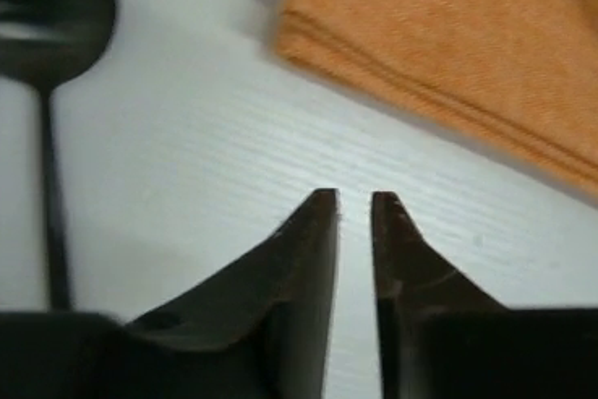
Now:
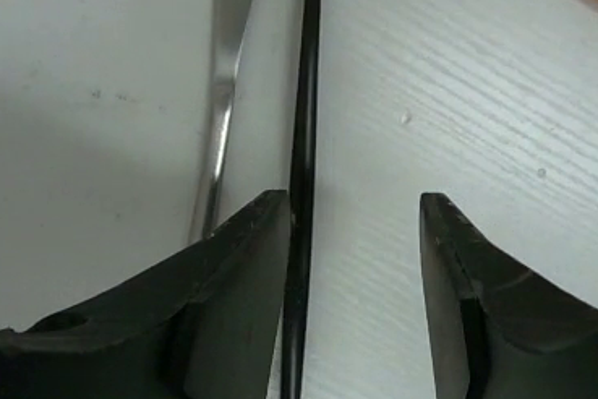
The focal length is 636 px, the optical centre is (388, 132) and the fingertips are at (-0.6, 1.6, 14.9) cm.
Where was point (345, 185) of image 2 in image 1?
[98, 259]
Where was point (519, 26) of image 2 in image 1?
[239, 101]
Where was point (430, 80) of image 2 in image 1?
[165, 157]
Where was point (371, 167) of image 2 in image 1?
[121, 240]
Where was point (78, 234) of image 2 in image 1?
out of view
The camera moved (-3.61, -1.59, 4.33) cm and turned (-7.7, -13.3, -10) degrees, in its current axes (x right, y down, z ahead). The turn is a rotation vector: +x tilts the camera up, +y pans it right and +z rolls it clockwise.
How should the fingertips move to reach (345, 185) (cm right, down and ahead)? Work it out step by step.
In image 1: (98, 259)
Lens distortion: small
Without the rotation = (98, 259) rotated by (7.7, 13.3, 10) degrees = (255, 131)
Shift in x = 255 - 345 = -90 px
Pixels from centre = 255 - 388 = -133 px
Depth = (focal length × move right - pixels from centre × move ahead) / shift = (636 × (-3.61) - (-133) × 4.33) / (-90) = (-2295.96 - (-575.89)) / (-90) = -1720.07 / (-90) = 19.1 cm
Right of the camera = (x - centre x) × depth / focal length = (345 - 388) × 19.1 / 636 = -1.3 cm
Down from the camera = (y - centre y) × depth / focal length = (185 - 132) × 19.1 / 636 = 1.6 cm
From the fingertips = (right, down, depth) - fingertips = (-1.3, 1.6, 19.1) - (-0.6, 1.6, 14.9) = (-0.7, 0.0, 4.2) cm
Between the fingers? no
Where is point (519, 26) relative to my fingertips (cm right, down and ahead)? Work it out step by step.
In image 1: (239, 101)
Lens distortion: small
Without the rotation = (239, 101) rotated by (7.7, 13.3, 10) degrees = (402, 4)
Shift in x = 402 - 519 = -117 px
Pixels from centre = 402 - 388 = 14 px
Depth = (focal length × move right - pixels from centre × move ahead) / shift = (636 × (-3.61) - 14 × 4.33) / (-117) = (-2295.96 - 60.62) / (-117) = -2356.58 / (-117) = 20.1 cm
Right of the camera = (x - centre x) × depth / focal length = (519 - 388) × 20.1 / 636 = 4.1 cm
Down from the camera = (y - centre y) × depth / focal length = (26 - 132) × 20.1 / 636 = -3.4 cm
From the fingertips = (right, down, depth) - fingertips = (4.1, -3.4, 20.1) - (-0.6, 1.6, 14.9) = (4.7, -5.0, 5.2) cm
Between the fingers? no
